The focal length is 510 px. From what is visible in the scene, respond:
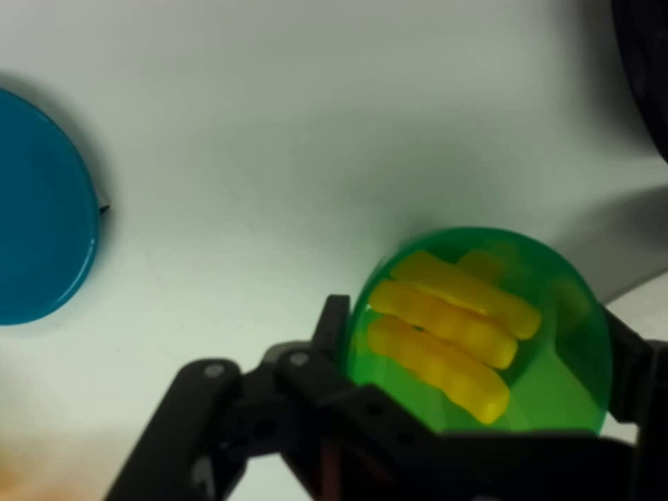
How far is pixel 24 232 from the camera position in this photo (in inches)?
8.50

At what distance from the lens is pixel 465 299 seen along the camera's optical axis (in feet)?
0.524

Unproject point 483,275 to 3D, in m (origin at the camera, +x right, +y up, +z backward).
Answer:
(0.049, -0.008, -0.164)

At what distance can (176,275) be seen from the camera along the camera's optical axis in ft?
0.719

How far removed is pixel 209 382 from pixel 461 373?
0.078 meters

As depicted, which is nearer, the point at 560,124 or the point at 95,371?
the point at 560,124

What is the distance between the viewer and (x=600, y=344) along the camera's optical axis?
0.130 metres

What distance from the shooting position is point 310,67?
0.197 metres

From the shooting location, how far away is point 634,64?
0.159 m

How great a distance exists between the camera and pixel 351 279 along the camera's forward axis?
21.3cm

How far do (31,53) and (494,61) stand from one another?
180mm

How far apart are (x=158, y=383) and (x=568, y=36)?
0.723ft

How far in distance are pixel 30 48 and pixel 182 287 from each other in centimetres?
11.0

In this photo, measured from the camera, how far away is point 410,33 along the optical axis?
191 mm

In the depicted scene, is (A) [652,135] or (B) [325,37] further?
(B) [325,37]

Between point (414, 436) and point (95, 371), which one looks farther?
point (95, 371)

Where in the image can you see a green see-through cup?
(562, 390)

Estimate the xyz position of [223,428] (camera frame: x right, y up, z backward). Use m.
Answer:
(-0.021, -0.034, -0.100)
